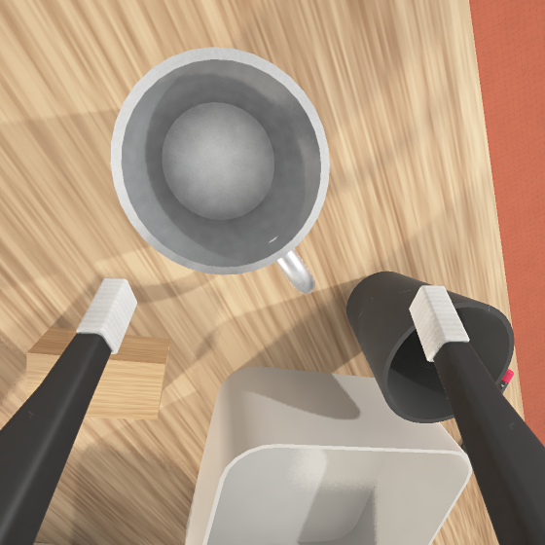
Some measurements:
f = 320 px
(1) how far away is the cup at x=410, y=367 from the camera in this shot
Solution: about 22 centimetres
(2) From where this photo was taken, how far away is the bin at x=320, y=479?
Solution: about 30 centimetres
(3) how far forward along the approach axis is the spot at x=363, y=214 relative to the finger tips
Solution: about 11 centimetres
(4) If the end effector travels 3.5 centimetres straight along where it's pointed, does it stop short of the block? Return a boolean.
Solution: false
